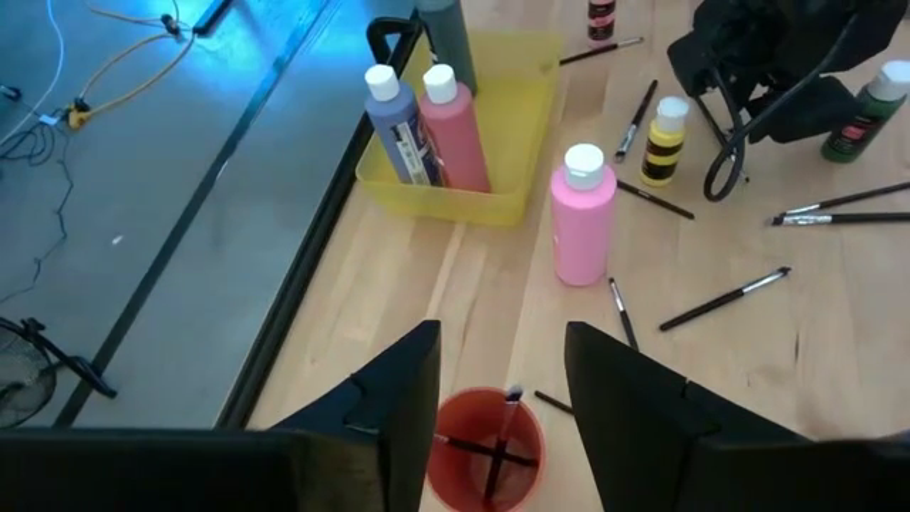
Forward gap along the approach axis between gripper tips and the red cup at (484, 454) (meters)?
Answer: 0.177 m
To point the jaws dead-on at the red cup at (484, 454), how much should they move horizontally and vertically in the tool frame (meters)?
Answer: 0.008 m right, 0.198 m down
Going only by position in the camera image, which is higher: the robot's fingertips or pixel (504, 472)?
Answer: the robot's fingertips
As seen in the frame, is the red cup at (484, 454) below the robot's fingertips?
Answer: yes
